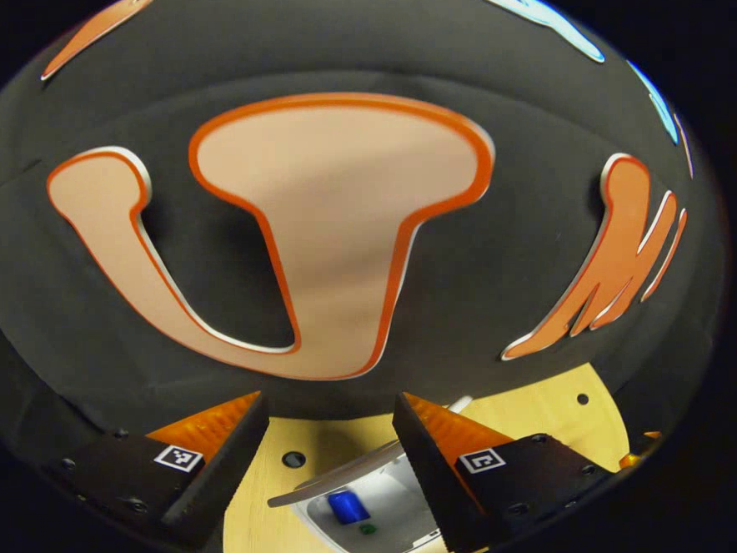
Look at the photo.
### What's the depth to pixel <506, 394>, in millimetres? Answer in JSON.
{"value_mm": 571}

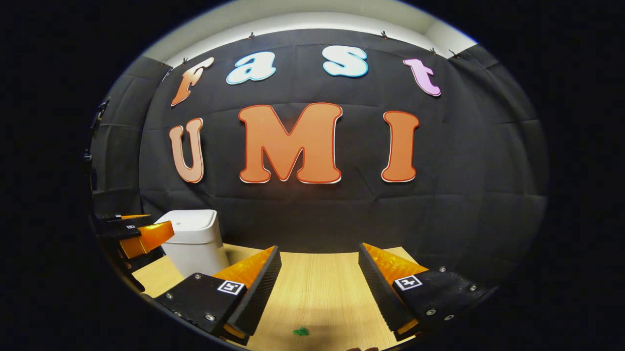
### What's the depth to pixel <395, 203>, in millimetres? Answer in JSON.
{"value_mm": 510}

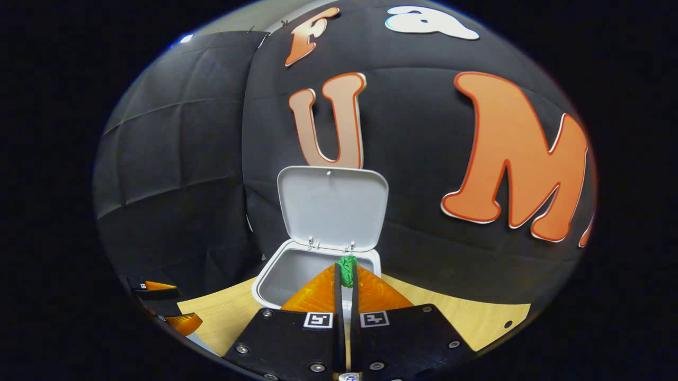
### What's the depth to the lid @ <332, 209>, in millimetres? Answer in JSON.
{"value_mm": 296}

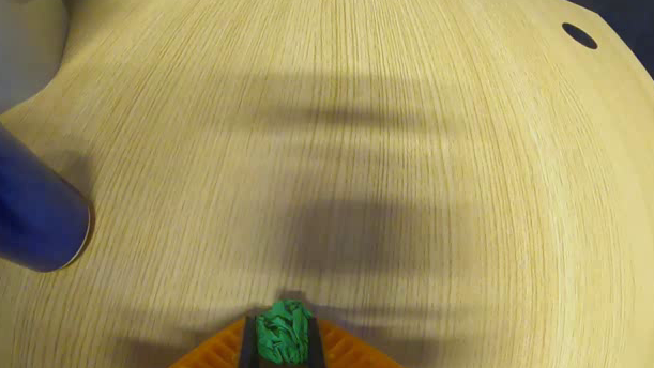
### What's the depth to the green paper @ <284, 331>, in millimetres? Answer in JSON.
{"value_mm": 116}

